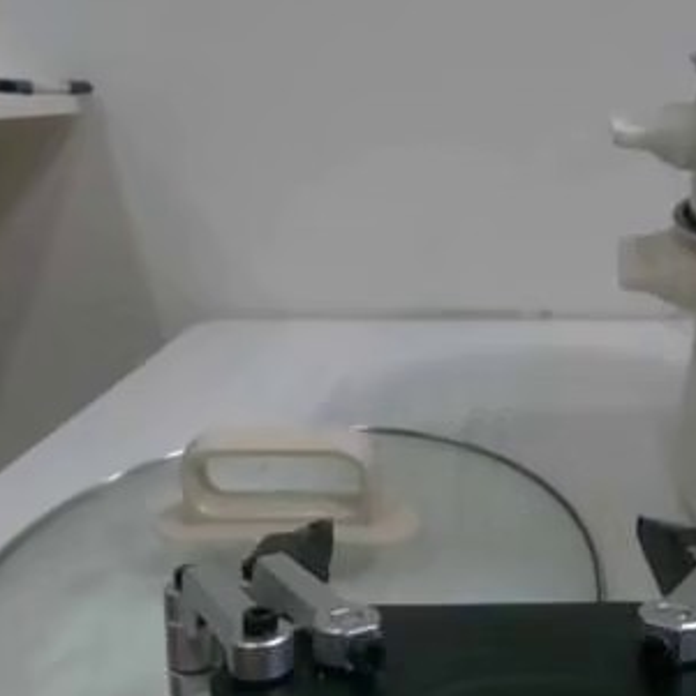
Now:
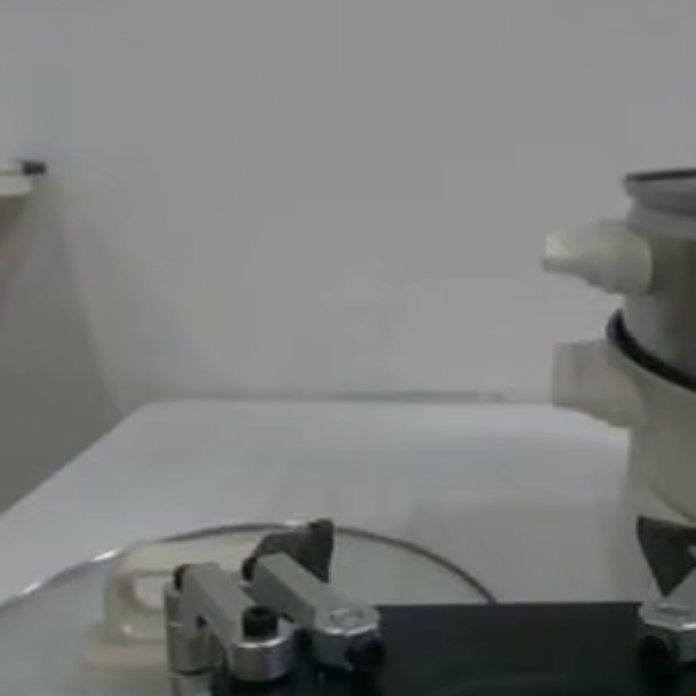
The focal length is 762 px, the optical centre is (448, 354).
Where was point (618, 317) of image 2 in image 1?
[686, 207]
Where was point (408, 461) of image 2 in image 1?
[459, 371]
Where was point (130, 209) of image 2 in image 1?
[176, 127]
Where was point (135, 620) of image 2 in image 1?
[210, 500]
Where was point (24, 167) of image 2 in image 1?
[71, 87]
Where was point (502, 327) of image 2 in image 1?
[551, 241]
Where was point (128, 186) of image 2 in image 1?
[173, 103]
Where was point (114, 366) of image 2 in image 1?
[165, 286]
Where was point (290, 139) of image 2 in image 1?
[334, 51]
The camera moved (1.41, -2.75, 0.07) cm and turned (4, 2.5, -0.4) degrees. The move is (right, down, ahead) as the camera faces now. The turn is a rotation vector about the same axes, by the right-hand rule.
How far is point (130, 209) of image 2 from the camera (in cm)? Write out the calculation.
In image 1: (176, 127)
Lens distortion: small
Without the rotation = (176, 127) rotated by (-4, -2.5, 0.4) degrees = (145, 179)
Parallax in y = 179 − 209 = -30 px
Pixels from centre = 179 − 354 = -175 px
Depth = (focal length × move down − pixels from centre × move ahead) ÷ parallax = (762 × (-2.75) − (-175) × 0.07) ÷ (-30) = (-2095.5 − (-12.25)) ÷ (-30) = -2083.25 ÷ (-30) = 69.4 cm
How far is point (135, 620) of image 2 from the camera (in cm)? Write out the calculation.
In image 1: (210, 500)
Lens distortion: small
Without the rotation = (210, 500) rotated by (-4, -2.5, 0.4) degrees = (168, 557)
Parallax in y = 557 − 620 = -63 px
Pixels from centre = 557 − 354 = 203 px
Depth = (focal length × move down − pixels from centre × move ahead) ÷ parallax = (762 × (-2.75) − 203 × 0.07) ÷ (-63) = (-2095.5 − 14.21) ÷ (-63) = -2109.71 ÷ (-63) = 33.5 cm
